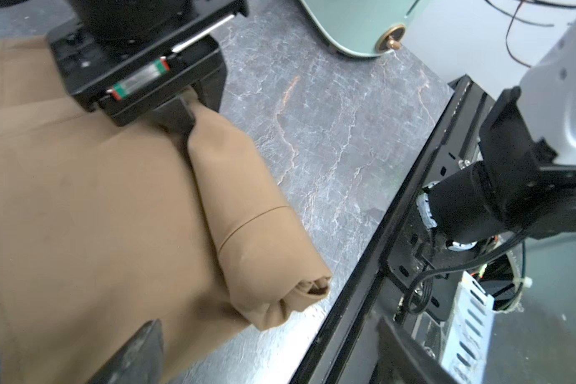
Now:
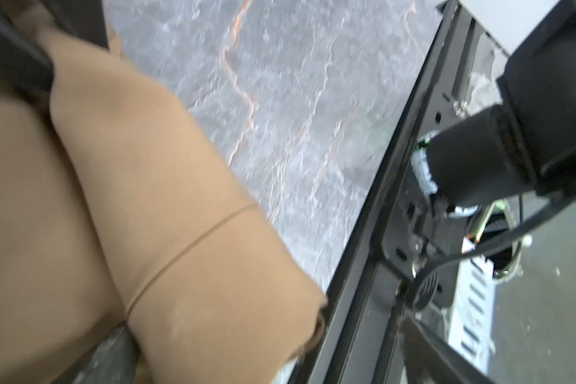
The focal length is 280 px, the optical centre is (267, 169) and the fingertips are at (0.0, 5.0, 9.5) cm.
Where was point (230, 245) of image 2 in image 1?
[274, 221]
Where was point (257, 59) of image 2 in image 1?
[298, 120]
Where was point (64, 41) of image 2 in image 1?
[201, 108]
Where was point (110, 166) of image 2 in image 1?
[215, 175]
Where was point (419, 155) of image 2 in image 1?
[423, 197]
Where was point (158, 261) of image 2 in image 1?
[237, 223]
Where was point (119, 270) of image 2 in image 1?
[216, 228]
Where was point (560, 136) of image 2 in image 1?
[509, 182]
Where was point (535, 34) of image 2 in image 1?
[490, 114]
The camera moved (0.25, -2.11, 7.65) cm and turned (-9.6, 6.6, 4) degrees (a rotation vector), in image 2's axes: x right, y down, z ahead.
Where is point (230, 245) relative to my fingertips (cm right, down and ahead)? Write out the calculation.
Match in image 1: (274, 221)
Lens distortion: small
With the camera's turn undone = (274, 221) rotated by (9.6, -6.6, -4) degrees = (244, 174)
Parallax in y = 174 - 245 = -71 px
Pixels from centre = 174 - 169 = 5 px
Depth = (focal length * move down - pixels from centre * move ahead) / parallax = (280 * (-2.11) - 5 * 7.65) / (-71) = (-590.8 - 38.25) / (-71) = -629.05 / (-71) = 8.9 cm
Right of the camera ~ -1.2 cm
Down from the camera ~ 2.2 cm
From the fingertips = (right, down, depth) - fingertips = (-1.2, 2.2, 8.9) - (0.0, 5.0, 9.5) = (-1.2, -2.8, -0.6) cm
Between the fingers? no
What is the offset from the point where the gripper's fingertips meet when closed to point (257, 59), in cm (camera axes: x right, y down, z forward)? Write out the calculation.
Match in image 1: (298, 120)
Lens distortion: small, but non-square pixels can throw off triangulation
Estimated depth ~ 20.9 cm
Right of the camera ~ -0.8 cm
Down from the camera ~ -7.7 cm
From the fingertips = (right, down, depth) - fingertips = (-0.8, -7.7, 20.9) - (0.0, 5.0, 9.5) = (-0.8, -12.7, 11.4) cm
Between the fingers? no
